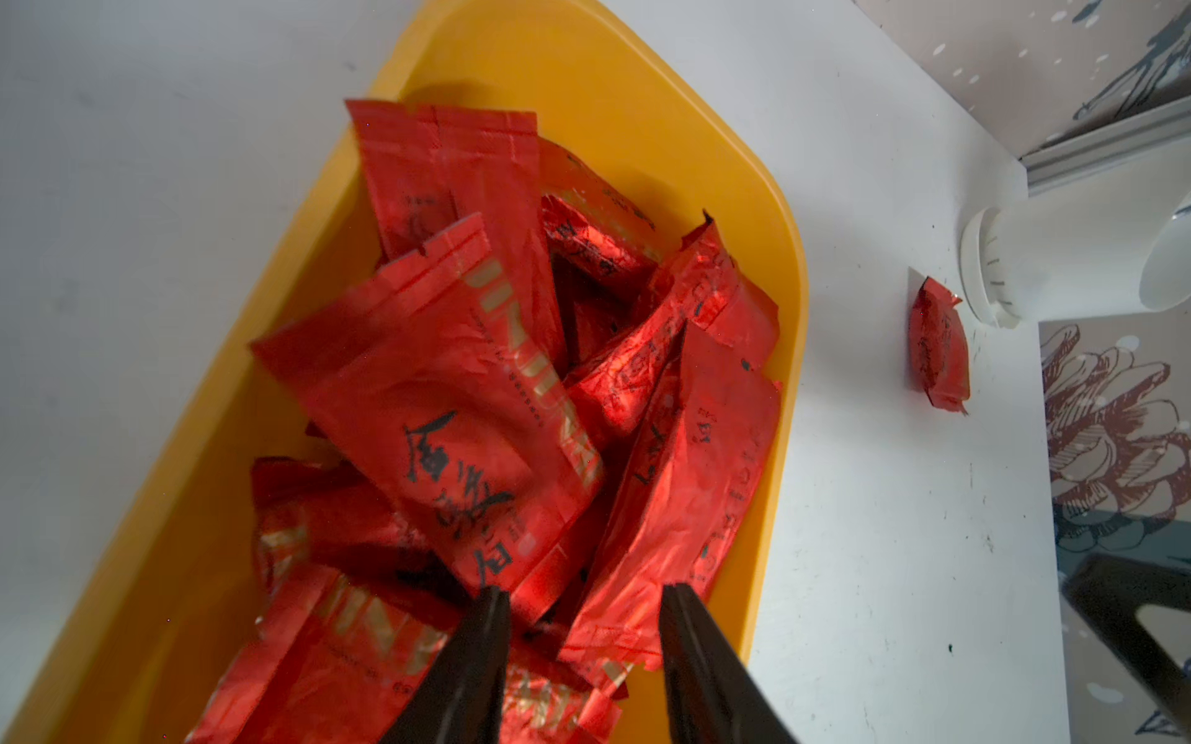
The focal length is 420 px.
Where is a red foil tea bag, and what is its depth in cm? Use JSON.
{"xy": [415, 367], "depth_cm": 9.7}
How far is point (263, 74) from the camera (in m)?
0.14
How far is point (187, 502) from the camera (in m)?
0.08
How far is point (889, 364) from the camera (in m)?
0.33
